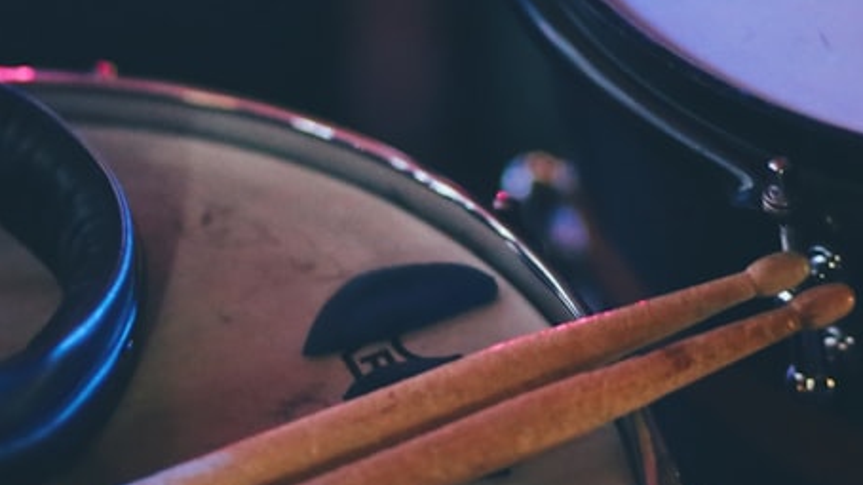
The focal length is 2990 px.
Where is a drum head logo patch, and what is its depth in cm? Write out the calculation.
Location: (394, 316)
Edges: (306, 356), (485, 272)
Span in the image = √((485 − 306)² + (356 − 272)²) = 198 px
True span ≈ 4.8 cm
Distance from the camera = focal length × true span ÷ span in the image = 2990 × 4.8 ÷ 198 = 72.5 cm
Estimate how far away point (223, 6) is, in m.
1.323
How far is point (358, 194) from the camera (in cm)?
76.8
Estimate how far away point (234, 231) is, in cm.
76.0
